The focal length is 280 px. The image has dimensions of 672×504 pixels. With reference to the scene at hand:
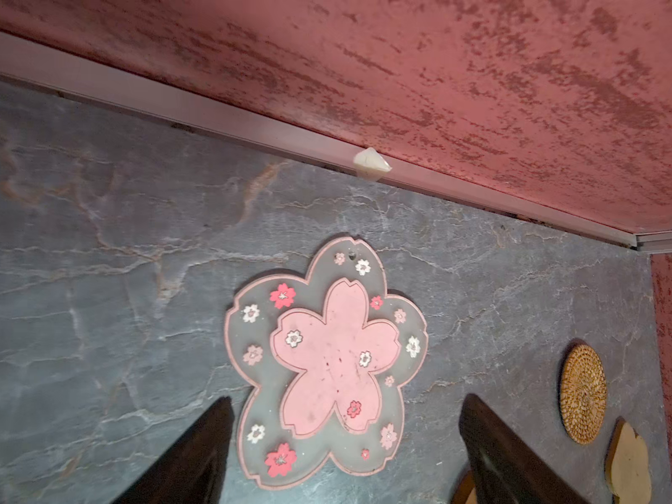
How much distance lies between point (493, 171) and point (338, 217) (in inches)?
7.11

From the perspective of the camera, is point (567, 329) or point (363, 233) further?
point (567, 329)

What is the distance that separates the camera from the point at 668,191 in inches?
11.81

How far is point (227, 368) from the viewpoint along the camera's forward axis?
0.167 metres

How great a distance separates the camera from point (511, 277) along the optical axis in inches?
11.68

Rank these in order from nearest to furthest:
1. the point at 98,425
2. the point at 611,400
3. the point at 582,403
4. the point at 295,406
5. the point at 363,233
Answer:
1. the point at 98,425
2. the point at 295,406
3. the point at 363,233
4. the point at 582,403
5. the point at 611,400

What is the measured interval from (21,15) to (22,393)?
0.548 ft

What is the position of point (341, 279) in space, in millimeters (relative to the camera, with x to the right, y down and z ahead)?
(4, 19, 205)

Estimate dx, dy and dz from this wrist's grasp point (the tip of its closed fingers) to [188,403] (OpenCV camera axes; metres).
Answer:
(-0.083, 0.027, 0.061)

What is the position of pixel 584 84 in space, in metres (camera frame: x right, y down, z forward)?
(0.143, -0.090, 0.156)

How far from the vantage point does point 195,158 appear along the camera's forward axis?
170 millimetres

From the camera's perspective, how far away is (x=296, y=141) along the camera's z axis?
215 mm

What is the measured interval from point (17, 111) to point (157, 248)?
0.271 feet

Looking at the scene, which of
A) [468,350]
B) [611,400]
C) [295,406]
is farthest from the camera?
[611,400]

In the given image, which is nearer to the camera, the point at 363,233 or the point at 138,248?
the point at 138,248

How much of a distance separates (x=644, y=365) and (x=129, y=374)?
0.672m

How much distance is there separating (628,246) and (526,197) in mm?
329

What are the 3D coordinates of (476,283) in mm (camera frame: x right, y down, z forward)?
(137, 29, 271)

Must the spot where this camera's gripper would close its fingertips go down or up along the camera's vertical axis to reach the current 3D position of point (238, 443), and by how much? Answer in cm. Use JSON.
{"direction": "down", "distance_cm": 5.2}

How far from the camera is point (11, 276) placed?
0.433ft

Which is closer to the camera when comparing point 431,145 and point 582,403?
point 431,145

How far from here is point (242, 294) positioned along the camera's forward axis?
175 millimetres

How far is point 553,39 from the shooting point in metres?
0.130

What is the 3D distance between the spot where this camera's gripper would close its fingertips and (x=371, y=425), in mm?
131

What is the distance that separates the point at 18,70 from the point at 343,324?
21.4 cm

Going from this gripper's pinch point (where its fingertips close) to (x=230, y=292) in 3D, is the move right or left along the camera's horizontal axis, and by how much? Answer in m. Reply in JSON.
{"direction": "left", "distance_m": 0.067}

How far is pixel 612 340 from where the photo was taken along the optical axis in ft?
1.283
